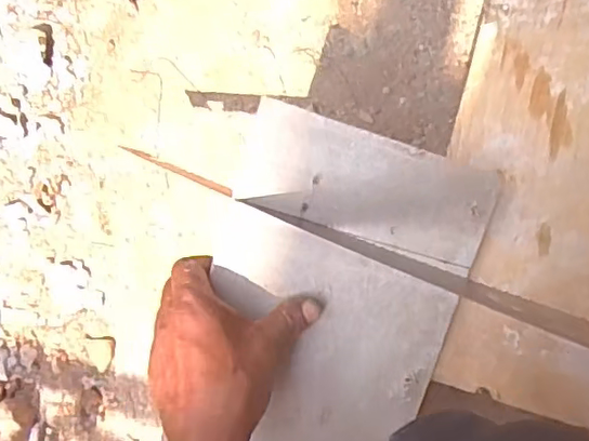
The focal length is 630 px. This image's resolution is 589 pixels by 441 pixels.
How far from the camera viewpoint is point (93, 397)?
679 mm

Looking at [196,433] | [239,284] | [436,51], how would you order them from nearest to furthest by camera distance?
[196,433]
[239,284]
[436,51]

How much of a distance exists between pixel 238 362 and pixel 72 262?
35.7 cm

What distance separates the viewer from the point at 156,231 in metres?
0.624

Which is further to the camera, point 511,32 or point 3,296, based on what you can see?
point 3,296

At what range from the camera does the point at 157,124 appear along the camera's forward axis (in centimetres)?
62.4

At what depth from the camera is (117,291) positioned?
0.647 m

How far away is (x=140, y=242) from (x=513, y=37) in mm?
391

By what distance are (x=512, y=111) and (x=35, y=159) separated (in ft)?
1.587

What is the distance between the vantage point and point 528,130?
459 mm

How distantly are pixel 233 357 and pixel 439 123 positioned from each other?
286 mm

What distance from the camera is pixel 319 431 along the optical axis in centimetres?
46.1

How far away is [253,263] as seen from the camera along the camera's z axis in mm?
433

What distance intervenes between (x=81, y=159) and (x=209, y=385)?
37.5cm

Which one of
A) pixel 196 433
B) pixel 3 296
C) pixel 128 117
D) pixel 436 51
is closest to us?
pixel 196 433

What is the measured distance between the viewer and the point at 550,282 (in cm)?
45.8

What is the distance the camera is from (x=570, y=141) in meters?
0.452

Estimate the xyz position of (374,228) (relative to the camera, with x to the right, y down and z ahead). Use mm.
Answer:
(54, 6, 431)

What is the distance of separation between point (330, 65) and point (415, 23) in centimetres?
8.3

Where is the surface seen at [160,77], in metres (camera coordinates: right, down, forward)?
(-0.129, -0.139, 0.619)

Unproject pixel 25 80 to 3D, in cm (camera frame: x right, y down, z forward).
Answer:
(-28.2, -14.7, 67.5)

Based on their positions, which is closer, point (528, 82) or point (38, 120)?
point (528, 82)

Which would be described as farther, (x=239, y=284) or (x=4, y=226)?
(x=4, y=226)
